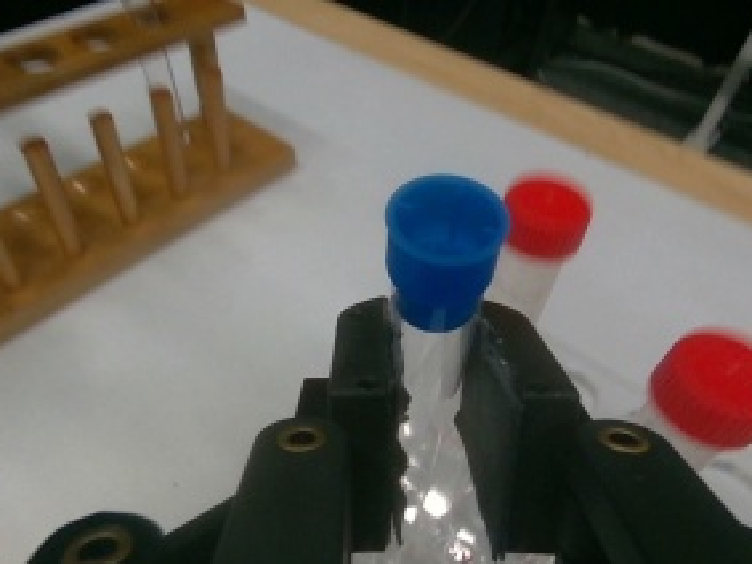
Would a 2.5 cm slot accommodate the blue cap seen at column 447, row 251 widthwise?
yep
